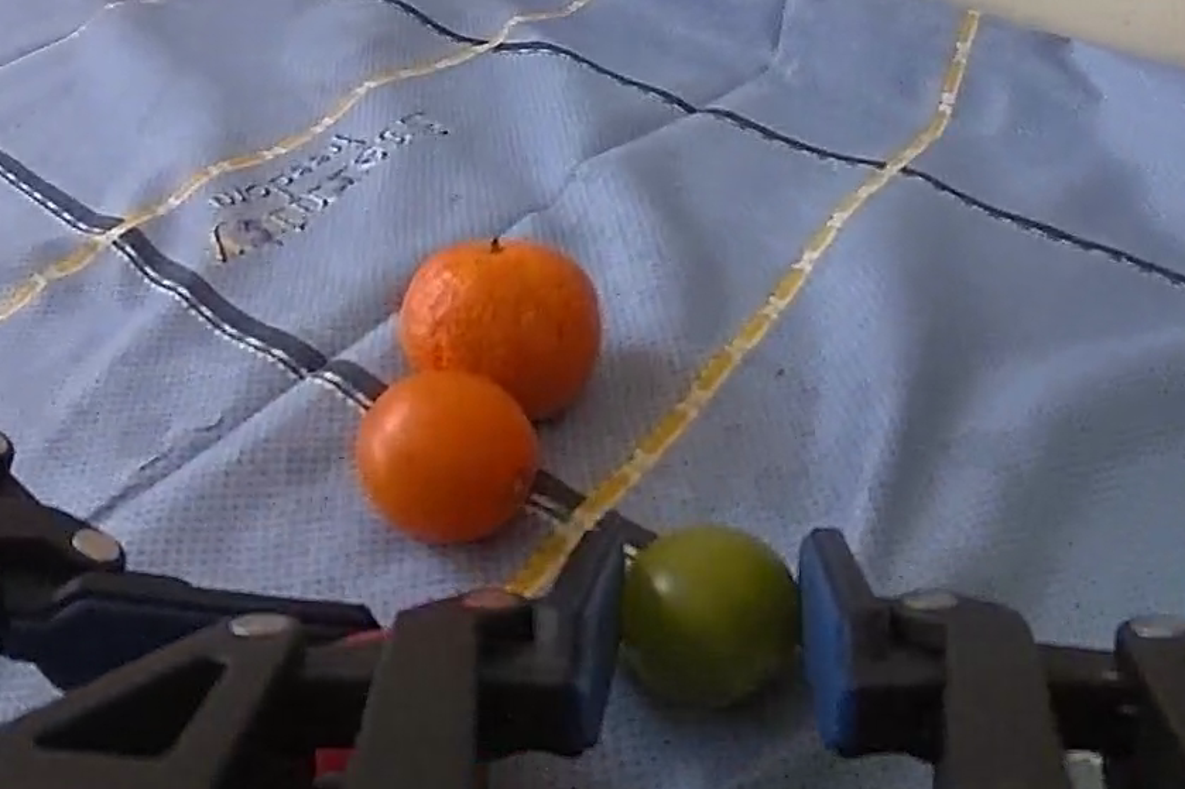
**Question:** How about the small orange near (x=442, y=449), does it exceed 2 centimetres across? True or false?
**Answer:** true

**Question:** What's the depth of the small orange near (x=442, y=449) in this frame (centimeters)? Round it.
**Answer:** 17 centimetres

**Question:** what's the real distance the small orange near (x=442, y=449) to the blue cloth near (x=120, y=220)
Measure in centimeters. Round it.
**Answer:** 15 centimetres

